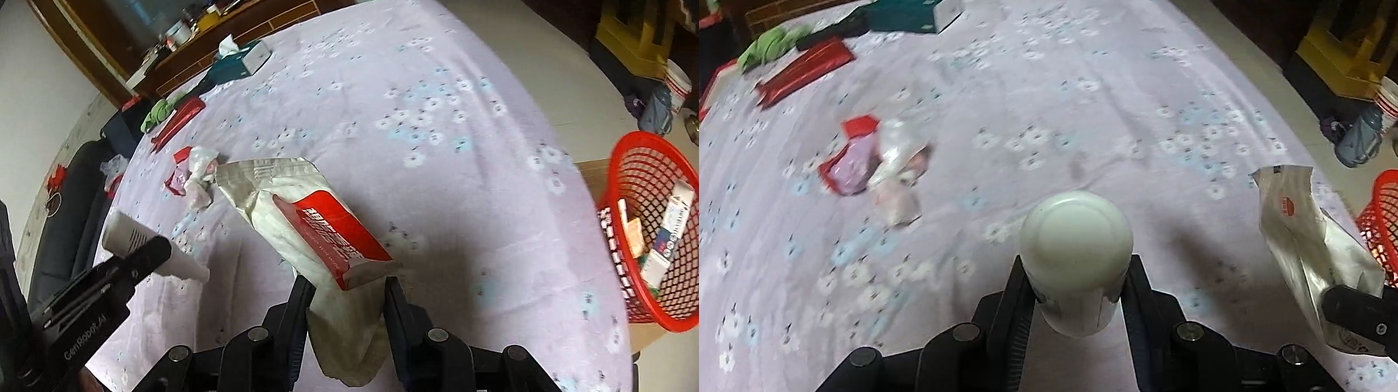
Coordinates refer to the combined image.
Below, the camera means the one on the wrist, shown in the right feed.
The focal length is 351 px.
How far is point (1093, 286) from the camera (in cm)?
9.1
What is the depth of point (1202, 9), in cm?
261.8
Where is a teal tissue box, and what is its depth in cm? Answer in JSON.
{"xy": [915, 10], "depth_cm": 44.8}
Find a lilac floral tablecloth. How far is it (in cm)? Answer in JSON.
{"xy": [1082, 70], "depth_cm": 43.2}
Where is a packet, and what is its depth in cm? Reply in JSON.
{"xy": [1302, 228], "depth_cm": 13.0}
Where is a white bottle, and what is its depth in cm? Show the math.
Location: (1076, 234)
Endpoints: (1028, 282), (1133, 242)
Span in the image = sqrt((1133 - 1028)^2 + (282 - 242)^2) = 112 px
Physical span: about 3.2 cm
Distance from the camera = focal length * physical span / span in the image = 351 * 3.2 / 112 = 10.0 cm
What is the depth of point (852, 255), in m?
0.241
